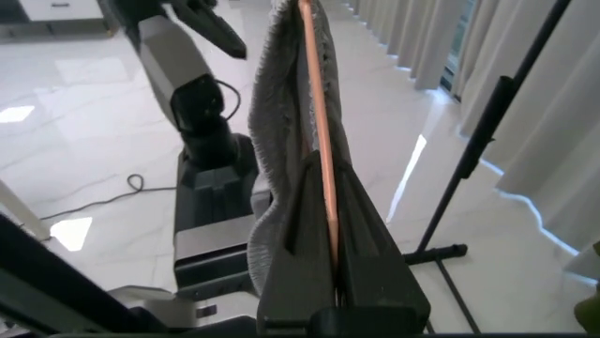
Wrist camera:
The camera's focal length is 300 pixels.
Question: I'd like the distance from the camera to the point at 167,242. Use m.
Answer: 1.188 m.

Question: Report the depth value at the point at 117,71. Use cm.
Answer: 222.6 cm.

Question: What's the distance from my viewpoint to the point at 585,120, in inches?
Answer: 41.8 in.

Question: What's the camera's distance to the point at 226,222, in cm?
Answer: 47.9 cm.

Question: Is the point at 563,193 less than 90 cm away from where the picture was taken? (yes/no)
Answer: No.

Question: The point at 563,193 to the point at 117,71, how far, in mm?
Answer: 2733 mm.

